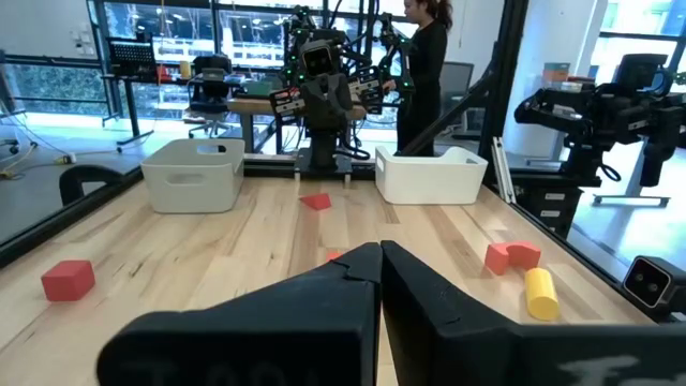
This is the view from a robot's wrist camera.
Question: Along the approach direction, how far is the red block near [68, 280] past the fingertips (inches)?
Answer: Around 7.9 in.

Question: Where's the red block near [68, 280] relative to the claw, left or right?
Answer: Left.

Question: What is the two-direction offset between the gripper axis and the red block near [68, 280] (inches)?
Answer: Left: 11.5 in, down: 5.6 in.

